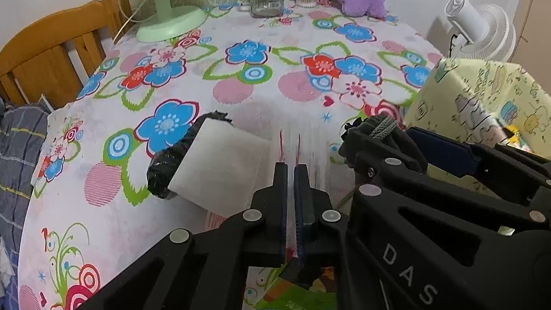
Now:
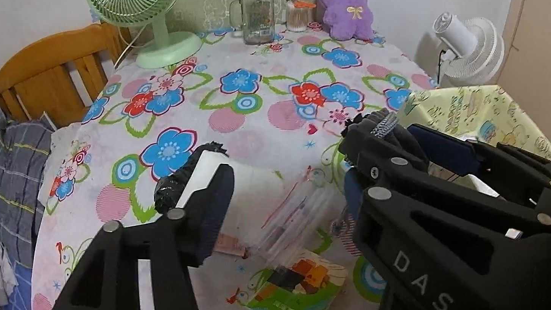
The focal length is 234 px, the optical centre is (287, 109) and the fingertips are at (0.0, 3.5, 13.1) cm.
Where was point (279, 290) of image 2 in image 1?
[293, 288]
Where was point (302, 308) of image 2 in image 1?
out of view
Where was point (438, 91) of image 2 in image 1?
[467, 60]
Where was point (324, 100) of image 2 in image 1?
[340, 73]
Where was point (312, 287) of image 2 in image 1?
[332, 283]
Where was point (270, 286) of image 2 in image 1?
[282, 282]
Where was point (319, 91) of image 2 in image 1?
[333, 63]
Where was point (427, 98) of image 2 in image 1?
[457, 67]
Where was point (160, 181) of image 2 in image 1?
[155, 155]
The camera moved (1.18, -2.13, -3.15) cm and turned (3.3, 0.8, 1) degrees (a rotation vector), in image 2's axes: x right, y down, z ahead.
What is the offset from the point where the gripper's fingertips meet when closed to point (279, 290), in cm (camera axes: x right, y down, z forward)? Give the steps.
Same point in image 1: (293, 288)
Lens distortion: too large to triangulate
Depth ≈ 14.0 cm
Right of the camera ≈ -0.6 cm
Down from the camera ≈ 14.0 cm
Offset = (right, down, depth) − fingertips = (-0.6, 14.0, 14.0) − (0.0, 3.5, 13.1) = (-0.6, 10.5, 0.9) cm
Between the fingers? no
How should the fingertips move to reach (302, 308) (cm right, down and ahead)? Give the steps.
Same point in image 1: out of view, so can't triangulate
Depth ≈ 12.6 cm
Right of the camera ≈ 1.1 cm
Down from the camera ≈ 14.9 cm
Offset = (right, down, depth) − fingertips = (1.1, 14.9, 12.6) − (0.0, 3.5, 13.1) = (1.1, 11.4, -0.5) cm
Between the fingers? no
